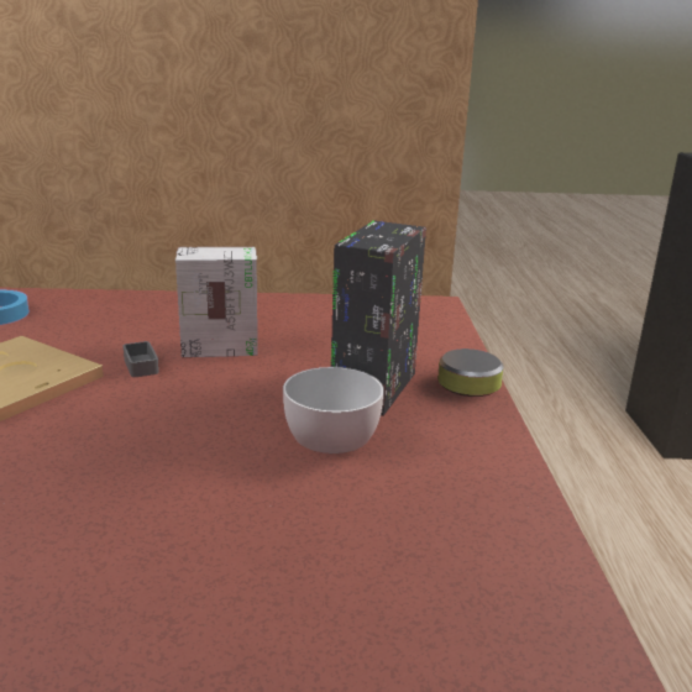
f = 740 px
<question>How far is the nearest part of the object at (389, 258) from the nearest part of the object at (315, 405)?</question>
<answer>0.3in</answer>
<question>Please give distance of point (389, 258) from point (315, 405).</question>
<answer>8.0in</answer>
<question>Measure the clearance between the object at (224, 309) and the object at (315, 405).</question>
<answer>7.3in</answer>
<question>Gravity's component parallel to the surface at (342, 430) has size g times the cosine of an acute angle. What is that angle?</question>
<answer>7 degrees</answer>
